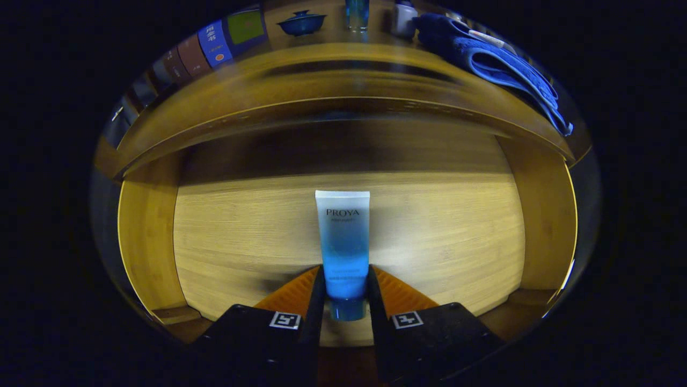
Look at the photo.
Prompt: If the robot picked up the blue tube and carried it over to the blue cap at pixel x=346, y=308, would it move up or down in the image?
Response: Down.

Prompt: Given a 1.4 centimetres finger opening, is the blue tube too wide?
Response: Yes.

